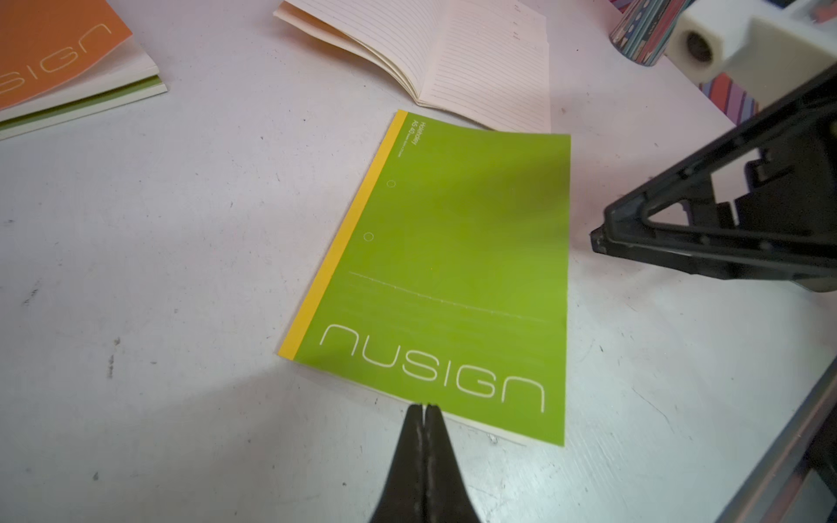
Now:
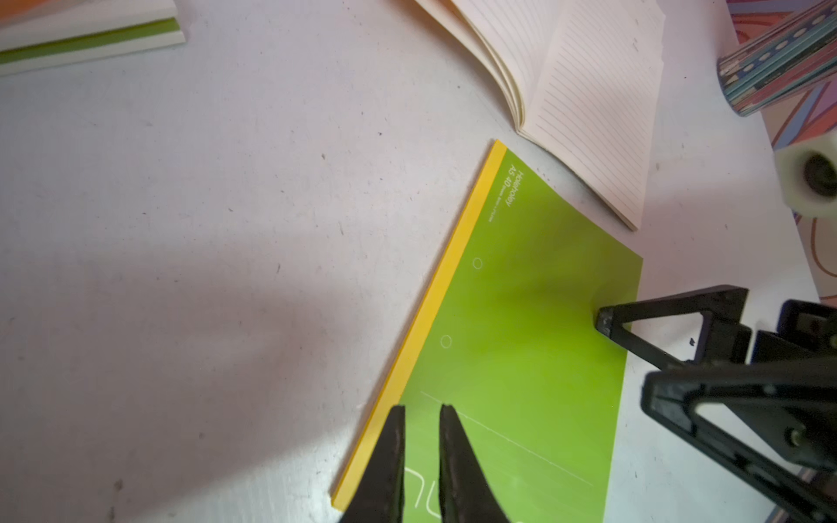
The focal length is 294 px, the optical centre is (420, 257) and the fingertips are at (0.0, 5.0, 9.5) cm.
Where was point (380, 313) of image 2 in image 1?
[314, 227]
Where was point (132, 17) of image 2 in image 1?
[131, 77]
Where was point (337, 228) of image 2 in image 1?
[274, 177]
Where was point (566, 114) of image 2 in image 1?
[458, 85]
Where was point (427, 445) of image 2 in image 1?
[360, 309]
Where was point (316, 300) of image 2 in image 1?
[261, 221]
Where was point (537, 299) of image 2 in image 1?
[454, 201]
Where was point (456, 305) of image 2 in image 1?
[377, 212]
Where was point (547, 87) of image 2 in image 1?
[437, 72]
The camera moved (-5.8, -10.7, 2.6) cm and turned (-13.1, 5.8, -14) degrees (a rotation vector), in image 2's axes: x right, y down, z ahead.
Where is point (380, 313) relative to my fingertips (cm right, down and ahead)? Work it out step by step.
Same point in image 1: (314, 227)
Lens distortion: small
Corrected for the turn = (314, 227) rotated by (13.1, -5.8, 14) degrees = (292, 122)
Shift in y = 122 − 313 = -191 px
Pixels from centre = 122 − 257 = -135 px
Depth = (focal length × move down − pixels from centre × move ahead) / shift = (294 × (-10.7) − (-135) × 2.6) / (-191) = (-3145.8 − (-351)) / (-191) = -2794.8 / (-191) = 14.6 cm
Right of the camera ≈ -2.0 cm
Down from the camera ≈ 2.6 cm
From the fingertips = (right, down, depth) − fingertips = (-2.0, 2.6, 14.6) − (0.0, 5.0, 9.5) = (-2.0, -2.4, 5.1) cm
If I closed now, would that point be between the fingertips? no
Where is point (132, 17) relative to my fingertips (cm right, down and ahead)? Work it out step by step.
Same point in image 1: (131, 77)
Lens distortion: small
Corrected for the turn = (131, 77) rotated by (13.1, -5.8, 14) degrees = (63, -170)
Shift in y = -170 − 17 = -187 px
Pixels from centre = -170 − 257 = -427 px
Depth = (focal length × move down − pixels from centre × move ahead) / shift = (294 × (-10.7) − (-427) × 2.6) / (-187) = (-3145.8 − (-1110.2)) / (-187) = -2035.6 / (-187) = 10.9 cm
Right of the camera ≈ -10.7 cm
Down from the camera ≈ -8.4 cm
From the fingertips = (right, down, depth) − fingertips = (-10.7, -8.4, 10.9) − (0.0, 5.0, 9.5) = (-10.7, -13.4, 1.4) cm
If I closed now, would that point be between the fingertips? no
